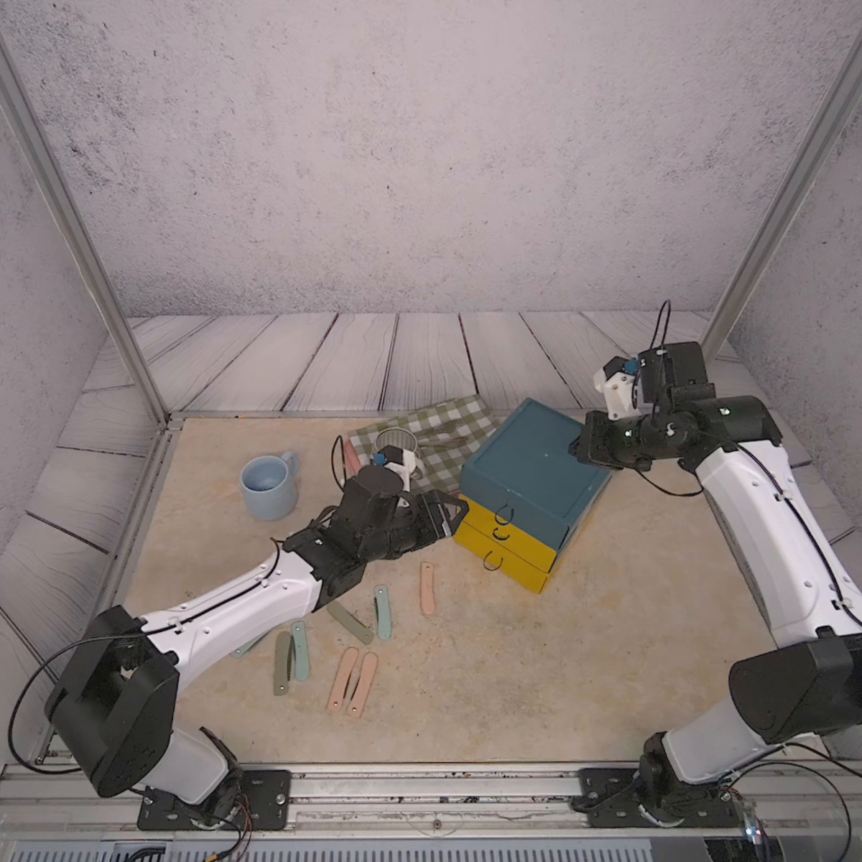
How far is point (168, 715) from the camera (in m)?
0.442
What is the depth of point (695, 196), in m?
0.906
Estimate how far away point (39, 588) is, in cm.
84.3
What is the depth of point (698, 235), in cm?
95.9
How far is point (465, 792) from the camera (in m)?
0.760
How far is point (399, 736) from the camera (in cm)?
80.7
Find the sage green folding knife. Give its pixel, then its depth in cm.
(284, 641), 89.2 cm
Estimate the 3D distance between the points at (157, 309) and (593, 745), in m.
1.075
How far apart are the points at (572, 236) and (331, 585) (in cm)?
75.1
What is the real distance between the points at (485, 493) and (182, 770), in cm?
52.0
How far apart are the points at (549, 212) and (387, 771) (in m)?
0.926
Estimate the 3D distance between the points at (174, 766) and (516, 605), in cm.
59.0
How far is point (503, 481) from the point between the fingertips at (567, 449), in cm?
10.5
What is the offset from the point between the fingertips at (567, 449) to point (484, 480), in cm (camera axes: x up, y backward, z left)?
-4.8, -4.1, 11.3
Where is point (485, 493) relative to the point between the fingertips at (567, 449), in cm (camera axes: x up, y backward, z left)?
-6.7, -3.4, 11.2
